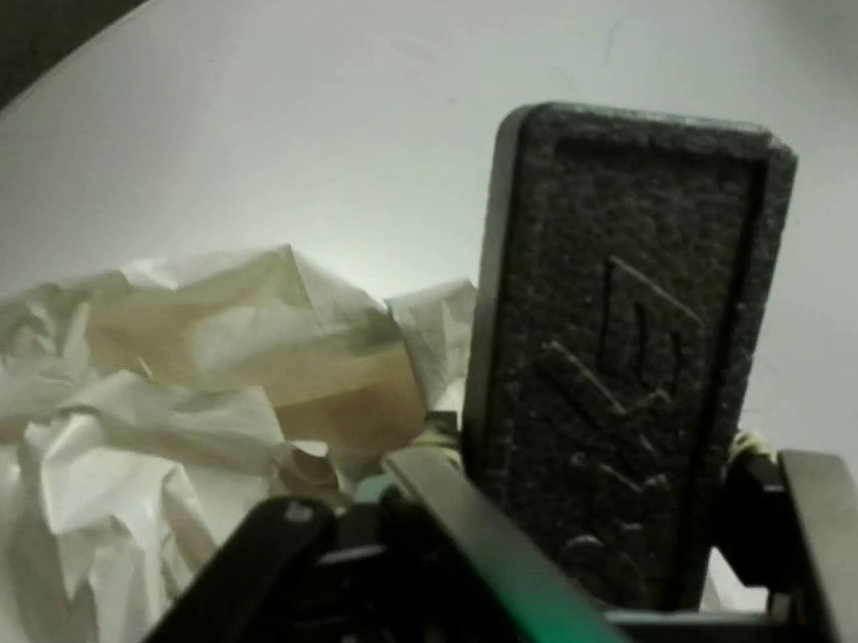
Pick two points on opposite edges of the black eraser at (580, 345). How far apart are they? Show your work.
Real size ~ 4.9 cm
Endpoints: (474, 324), (747, 379)
Apparent size = sqrt((747 - 474)**2 + (379 - 324)**2) = 278 px
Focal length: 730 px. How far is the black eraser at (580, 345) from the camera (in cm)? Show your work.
Depth = focal length * real size / apparent size = 730 * 4.9 / 278 = 12.9 cm
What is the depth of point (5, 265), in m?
0.274
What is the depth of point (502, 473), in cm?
13.0
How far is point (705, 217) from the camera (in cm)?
12.3
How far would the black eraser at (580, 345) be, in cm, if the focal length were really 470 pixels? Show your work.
Depth = focal length * real size / apparent size = 470 * 4.9 / 278 = 8.3 cm
